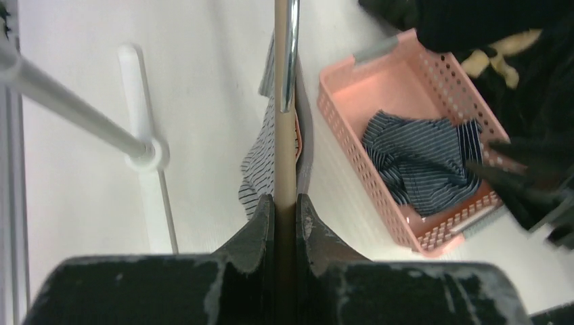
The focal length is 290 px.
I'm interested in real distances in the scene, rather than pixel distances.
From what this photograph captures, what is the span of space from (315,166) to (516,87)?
32.7cm

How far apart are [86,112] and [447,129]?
44.0 centimetres

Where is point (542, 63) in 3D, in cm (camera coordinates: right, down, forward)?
(34.3, -13.6, 39.6)

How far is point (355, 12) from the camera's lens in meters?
0.543

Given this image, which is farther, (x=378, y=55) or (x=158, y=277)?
(x=378, y=55)

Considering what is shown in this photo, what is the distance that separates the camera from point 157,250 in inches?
15.69

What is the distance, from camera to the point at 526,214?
0.246m

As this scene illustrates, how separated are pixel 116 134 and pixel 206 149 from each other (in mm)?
142

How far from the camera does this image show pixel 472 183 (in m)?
0.416

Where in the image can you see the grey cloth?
(257,169)

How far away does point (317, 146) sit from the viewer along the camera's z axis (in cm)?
47.5

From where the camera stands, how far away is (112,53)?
47.9cm

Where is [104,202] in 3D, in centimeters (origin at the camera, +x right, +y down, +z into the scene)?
(-27.3, 5.7, 42.3)

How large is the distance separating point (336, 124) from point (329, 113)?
0.071 ft

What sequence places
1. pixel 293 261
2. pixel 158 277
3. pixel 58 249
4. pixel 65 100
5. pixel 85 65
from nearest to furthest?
pixel 158 277
pixel 293 261
pixel 65 100
pixel 58 249
pixel 85 65

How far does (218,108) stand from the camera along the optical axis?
47.5 centimetres

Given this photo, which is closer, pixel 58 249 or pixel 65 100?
pixel 65 100

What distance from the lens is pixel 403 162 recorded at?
43.8cm
